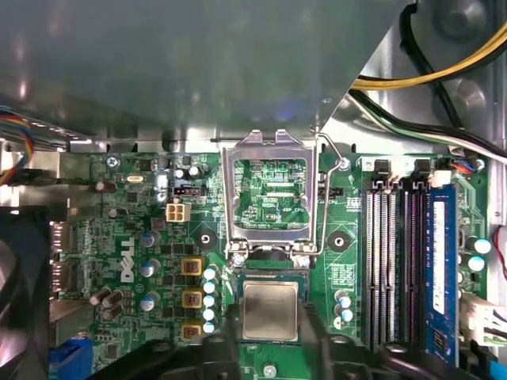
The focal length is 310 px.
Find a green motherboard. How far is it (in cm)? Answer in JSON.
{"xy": [142, 237], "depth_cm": 17.3}
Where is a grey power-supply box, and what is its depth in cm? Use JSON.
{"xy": [199, 63], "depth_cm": 8.1}
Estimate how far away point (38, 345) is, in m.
0.13
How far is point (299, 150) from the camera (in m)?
0.15
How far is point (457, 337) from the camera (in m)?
0.14
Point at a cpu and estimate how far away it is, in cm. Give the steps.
Location: (269, 311)
Edges: (268, 340), (269, 281)
Size in pixels = √((269 - 268)² + (340 - 281)²) = 59 px
Real size ≈ 3.3 cm
Depth = focal length · real size / size in pixels = 310 · 3.3 / 59 = 17.3 cm
